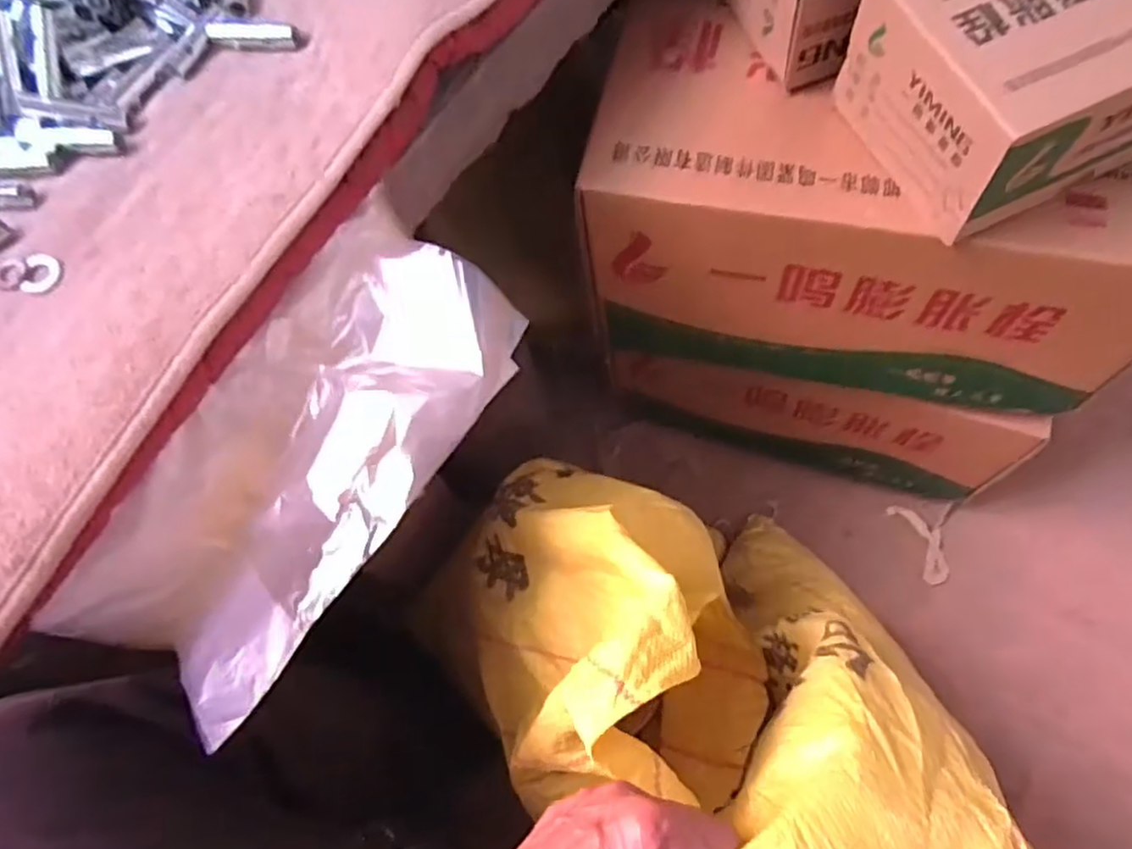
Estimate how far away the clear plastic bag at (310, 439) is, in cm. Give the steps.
Opposite edges: (458, 255), (158, 648)
Real span ≈ 23.9 cm
Span in the image = √((458 - 158)² + (648 - 255)²) = 494 px
Focal length ≈ 660 px
Depth = focal length × real span / span in the image = 660 × 23.9 / 494 = 31.9 cm
